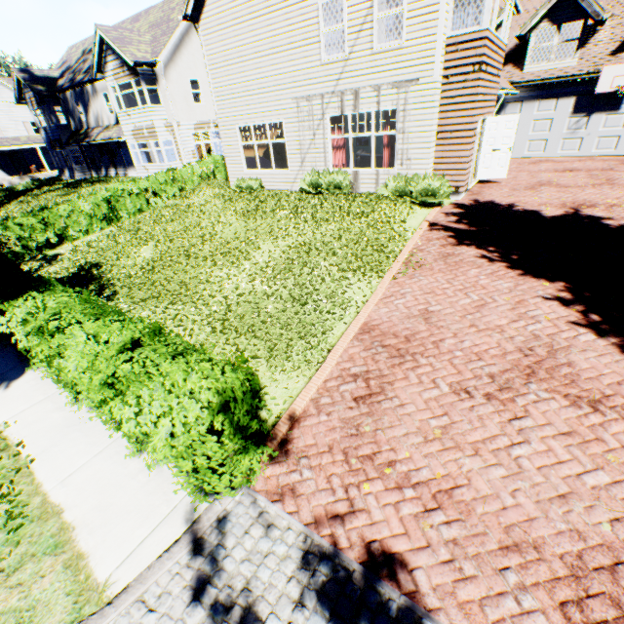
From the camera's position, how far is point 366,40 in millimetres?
10242

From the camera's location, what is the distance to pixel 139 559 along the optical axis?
349cm

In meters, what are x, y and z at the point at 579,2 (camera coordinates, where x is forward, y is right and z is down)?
(13.45, 11.54, -13.35)

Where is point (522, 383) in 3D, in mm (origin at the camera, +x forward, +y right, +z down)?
(4844, 3262, 1113)

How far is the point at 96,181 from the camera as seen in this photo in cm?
2681

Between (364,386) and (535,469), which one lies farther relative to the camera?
(364,386)

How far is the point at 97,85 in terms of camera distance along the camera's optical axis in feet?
79.4

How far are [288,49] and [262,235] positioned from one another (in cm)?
723

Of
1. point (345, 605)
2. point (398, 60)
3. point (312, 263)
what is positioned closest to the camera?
point (345, 605)

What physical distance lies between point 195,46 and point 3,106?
35.1m

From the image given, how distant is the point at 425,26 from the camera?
9266 millimetres

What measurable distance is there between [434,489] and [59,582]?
4315mm

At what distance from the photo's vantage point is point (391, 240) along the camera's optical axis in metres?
9.33

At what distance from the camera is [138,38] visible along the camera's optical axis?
2038cm

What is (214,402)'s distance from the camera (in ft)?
11.5

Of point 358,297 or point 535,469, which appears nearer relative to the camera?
point 535,469

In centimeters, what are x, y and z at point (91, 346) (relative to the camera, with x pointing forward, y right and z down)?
(427, -302, 47)

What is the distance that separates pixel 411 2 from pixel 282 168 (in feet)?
36.3

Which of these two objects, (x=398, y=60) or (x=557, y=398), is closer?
(x=557, y=398)

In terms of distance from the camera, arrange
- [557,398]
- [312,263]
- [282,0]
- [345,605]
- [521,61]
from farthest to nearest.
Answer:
[521,61], [282,0], [312,263], [557,398], [345,605]

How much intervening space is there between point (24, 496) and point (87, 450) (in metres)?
0.81

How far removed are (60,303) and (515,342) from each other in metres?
7.88

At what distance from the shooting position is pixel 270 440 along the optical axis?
183 inches
